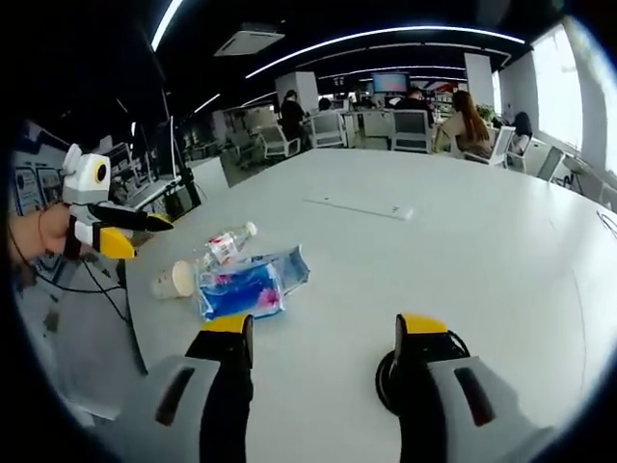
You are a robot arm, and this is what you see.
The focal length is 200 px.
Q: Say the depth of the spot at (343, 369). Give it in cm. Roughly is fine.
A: It's 19cm away.
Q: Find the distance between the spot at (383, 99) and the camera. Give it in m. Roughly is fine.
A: I'd estimate 2.86m.
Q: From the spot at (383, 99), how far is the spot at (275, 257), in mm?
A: roughly 3506mm
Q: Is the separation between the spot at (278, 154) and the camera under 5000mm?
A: yes
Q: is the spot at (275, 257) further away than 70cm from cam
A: no
